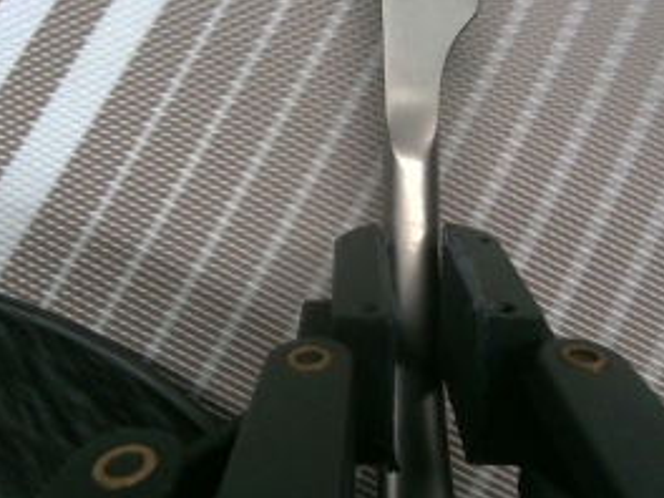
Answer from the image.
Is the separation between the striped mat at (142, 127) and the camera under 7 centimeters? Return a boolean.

False

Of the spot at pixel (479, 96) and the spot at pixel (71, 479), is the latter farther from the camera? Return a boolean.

False

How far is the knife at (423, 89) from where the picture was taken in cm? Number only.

9.7

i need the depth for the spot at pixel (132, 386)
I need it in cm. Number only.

9.7

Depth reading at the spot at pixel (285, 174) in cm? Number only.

12.3

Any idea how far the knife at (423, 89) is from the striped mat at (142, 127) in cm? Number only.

6.5

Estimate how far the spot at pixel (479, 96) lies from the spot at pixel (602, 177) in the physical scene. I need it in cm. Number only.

3.5

